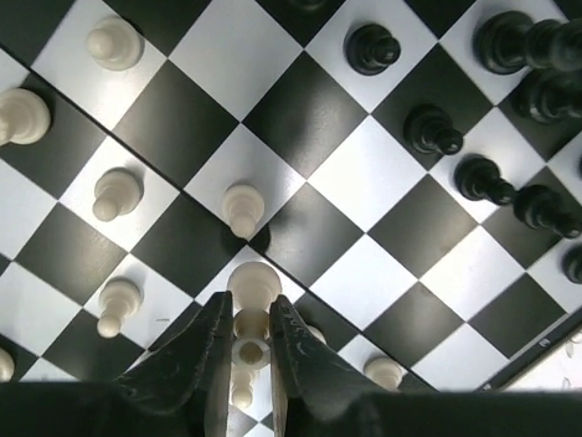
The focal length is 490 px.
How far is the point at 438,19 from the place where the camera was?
0.16 meters

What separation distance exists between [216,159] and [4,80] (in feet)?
0.24

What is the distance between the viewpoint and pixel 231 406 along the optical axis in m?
0.21

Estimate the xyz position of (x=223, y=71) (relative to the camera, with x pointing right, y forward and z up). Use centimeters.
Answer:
(-2.2, 16.0, 4.8)

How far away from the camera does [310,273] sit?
0.625 ft

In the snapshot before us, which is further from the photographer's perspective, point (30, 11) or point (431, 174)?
point (431, 174)

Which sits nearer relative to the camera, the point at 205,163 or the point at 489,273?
the point at 205,163

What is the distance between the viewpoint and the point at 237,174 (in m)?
0.17

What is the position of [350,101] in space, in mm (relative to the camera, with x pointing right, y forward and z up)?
(20, 168, 40)

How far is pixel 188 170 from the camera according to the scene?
0.17 m

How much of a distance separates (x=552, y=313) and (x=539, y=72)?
10.2 centimetres

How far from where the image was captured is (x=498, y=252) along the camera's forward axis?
197 mm

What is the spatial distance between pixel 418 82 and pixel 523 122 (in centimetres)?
4.2

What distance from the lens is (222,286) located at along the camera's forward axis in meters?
0.19

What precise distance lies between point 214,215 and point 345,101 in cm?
6.1

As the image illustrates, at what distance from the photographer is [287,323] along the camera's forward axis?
0.11 m

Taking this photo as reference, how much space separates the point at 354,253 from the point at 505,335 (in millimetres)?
81

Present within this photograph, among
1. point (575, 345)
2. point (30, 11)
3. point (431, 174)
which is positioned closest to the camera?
point (30, 11)

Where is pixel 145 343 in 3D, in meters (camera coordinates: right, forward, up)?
(-0.060, 0.193, -0.051)

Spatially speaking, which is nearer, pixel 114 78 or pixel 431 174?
pixel 114 78

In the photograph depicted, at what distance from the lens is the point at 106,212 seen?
5.86 inches

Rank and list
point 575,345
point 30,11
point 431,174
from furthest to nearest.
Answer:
point 575,345 > point 431,174 > point 30,11

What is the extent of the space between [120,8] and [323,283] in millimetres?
121
